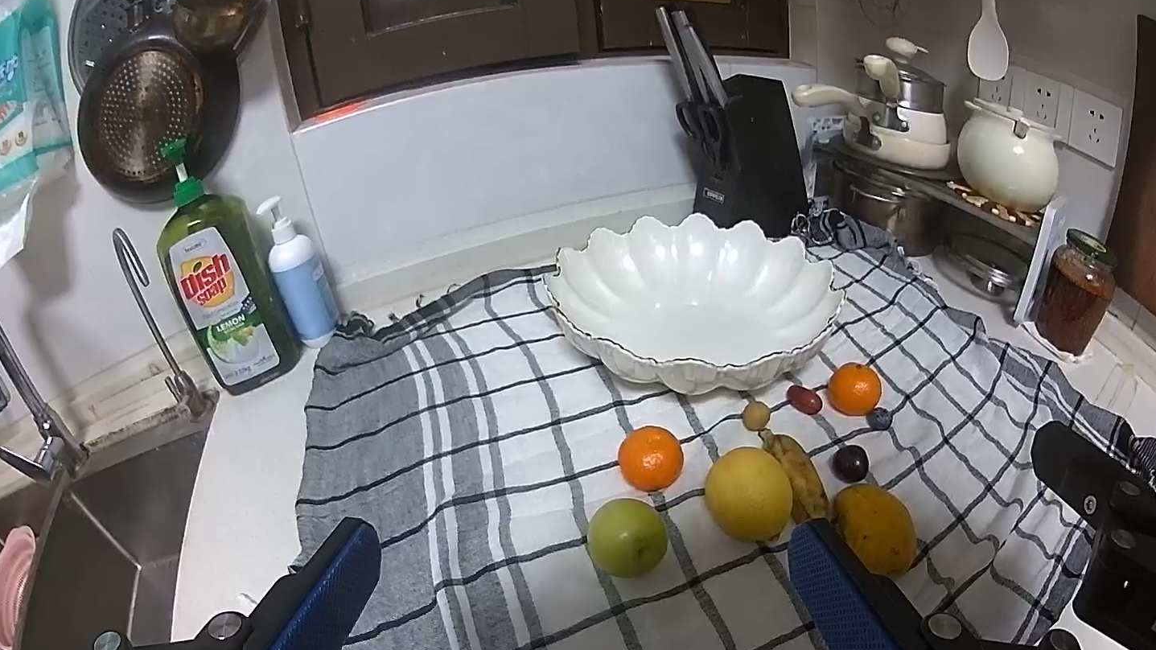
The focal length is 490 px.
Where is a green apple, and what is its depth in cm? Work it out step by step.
Position in the image: (627, 544)
Endpoints: (588, 550), (664, 525)
Size in pixels = √((664 - 588)² + (550 - 525)²) = 80 px
True size ≈ 4.7 cm
Depth = focal length × true size / size in pixels = 490 × 4.7 / 80 = 28.8 cm
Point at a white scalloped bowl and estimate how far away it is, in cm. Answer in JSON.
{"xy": [694, 308], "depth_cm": 52.6}
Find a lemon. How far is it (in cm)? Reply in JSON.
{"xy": [748, 489], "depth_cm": 28.1}
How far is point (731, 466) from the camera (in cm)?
29.4
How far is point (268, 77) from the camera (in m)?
0.394
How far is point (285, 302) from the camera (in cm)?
49.4
